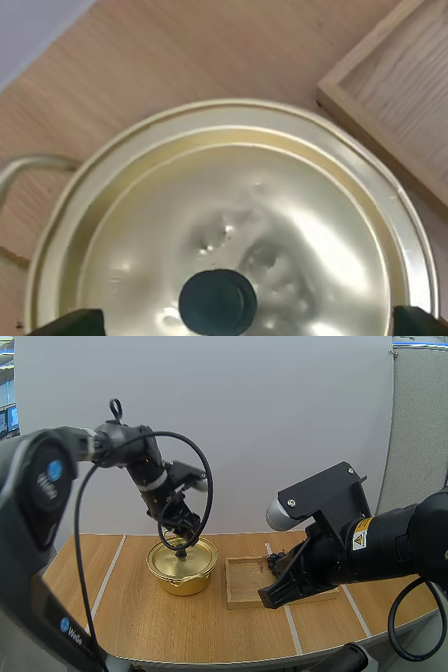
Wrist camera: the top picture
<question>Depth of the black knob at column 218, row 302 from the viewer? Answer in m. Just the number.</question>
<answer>0.18</answer>
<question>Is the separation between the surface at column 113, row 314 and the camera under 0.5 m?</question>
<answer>Yes</answer>
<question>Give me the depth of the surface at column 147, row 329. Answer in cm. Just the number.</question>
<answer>21</answer>
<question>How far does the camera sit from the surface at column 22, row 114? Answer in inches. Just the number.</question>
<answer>13</answer>
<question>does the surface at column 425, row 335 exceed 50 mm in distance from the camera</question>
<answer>Yes</answer>
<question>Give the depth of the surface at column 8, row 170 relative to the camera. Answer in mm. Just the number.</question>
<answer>219</answer>
